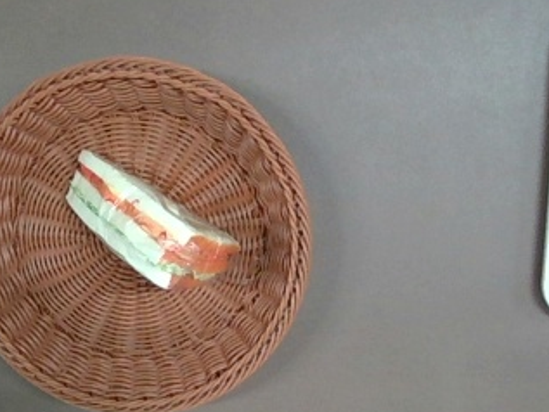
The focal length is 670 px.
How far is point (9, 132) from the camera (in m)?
0.535
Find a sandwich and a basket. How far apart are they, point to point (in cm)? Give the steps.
Sandwich: pixel (153, 220), depth ≈ 48.6 cm
Basket: pixel (19, 291), depth ≈ 58.2 cm
Offset in the image plane ≈ 13.8 cm
Depth offset = 58.2 − 48.6 = 9.6 cm
Total distance = √(offset in the image plane² + depth offset²) = √(13.8² + 9.6²) = 16.8 cm
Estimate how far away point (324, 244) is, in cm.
60.0
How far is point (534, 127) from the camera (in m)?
0.580
